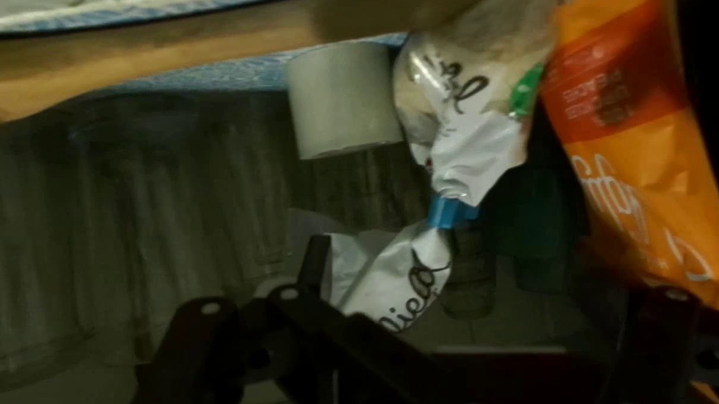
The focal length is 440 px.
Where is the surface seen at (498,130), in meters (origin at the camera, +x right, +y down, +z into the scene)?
(0.052, -0.027, 0.164)

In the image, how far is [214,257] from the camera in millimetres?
259

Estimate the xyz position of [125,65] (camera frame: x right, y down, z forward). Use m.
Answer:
(-0.076, -0.045, 0.143)

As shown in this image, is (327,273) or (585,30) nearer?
(327,273)

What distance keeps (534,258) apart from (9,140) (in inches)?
12.19

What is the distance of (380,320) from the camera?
22.0cm

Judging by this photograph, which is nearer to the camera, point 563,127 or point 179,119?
point 563,127

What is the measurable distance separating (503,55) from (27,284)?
0.249 metres

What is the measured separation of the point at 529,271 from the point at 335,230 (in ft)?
0.764

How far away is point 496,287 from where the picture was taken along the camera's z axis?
421 millimetres

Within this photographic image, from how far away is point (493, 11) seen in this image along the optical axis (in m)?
0.144

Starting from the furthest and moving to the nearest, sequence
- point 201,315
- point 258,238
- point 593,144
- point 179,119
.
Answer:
point 258,238 > point 179,119 > point 593,144 > point 201,315

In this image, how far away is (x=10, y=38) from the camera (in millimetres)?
135

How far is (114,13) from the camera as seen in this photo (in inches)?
5.29

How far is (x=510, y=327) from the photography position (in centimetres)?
45.0

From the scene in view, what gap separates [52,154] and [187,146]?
0.224 feet

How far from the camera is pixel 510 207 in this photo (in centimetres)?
29.7

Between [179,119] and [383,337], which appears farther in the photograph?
[179,119]

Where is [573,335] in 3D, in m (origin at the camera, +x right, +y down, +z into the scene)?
(0.233, 0.146, 0.474)

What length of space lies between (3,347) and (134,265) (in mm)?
68

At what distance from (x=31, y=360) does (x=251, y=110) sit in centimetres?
18.2

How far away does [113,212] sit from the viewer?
0.244 metres

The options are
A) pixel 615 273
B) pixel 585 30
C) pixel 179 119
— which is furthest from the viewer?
pixel 179 119
